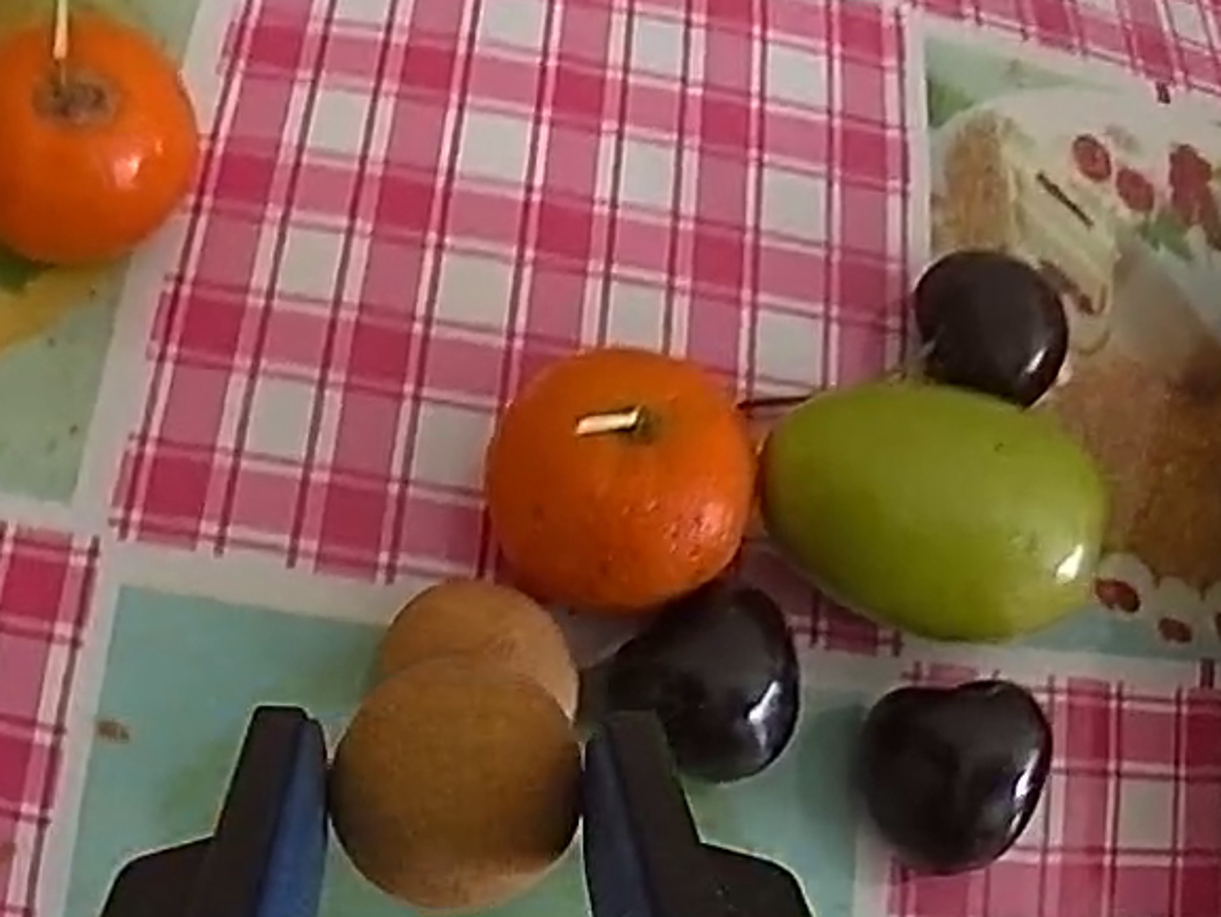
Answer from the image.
[request] Report the depth value at the tangerine at pixel (622, 465).
Options: 31.9 cm | 62.9 cm | 16.2 cm | 8.2 cm
[reply] 16.2 cm
[request] Work out whether the brown round fruit at pixel (457, 761) or the green fruit at pixel (949, 514) is the more distant one.
Options: the brown round fruit | the green fruit
[reply] the green fruit
[request] How about the tangerine at pixel (622, 465), does it exceed 5 cm across?
Options: No | Yes
[reply] No
[request] open gripper how much for the green fruit at pixel (949, 514)?
Options: 5.8 cm | 3.4 cm
[reply] 3.4 cm
